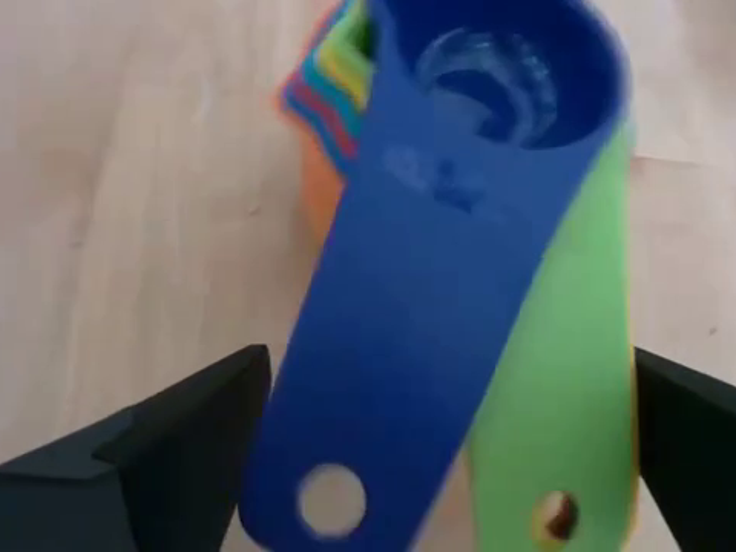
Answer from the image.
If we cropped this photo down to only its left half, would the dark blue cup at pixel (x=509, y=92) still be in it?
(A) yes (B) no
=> (B)
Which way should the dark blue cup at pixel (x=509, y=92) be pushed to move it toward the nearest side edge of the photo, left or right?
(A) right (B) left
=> (A)
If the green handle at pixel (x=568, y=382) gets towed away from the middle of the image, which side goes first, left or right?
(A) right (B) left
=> (A)
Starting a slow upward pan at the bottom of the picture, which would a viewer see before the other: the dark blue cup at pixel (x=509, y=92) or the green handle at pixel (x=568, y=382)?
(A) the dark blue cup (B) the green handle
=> (B)
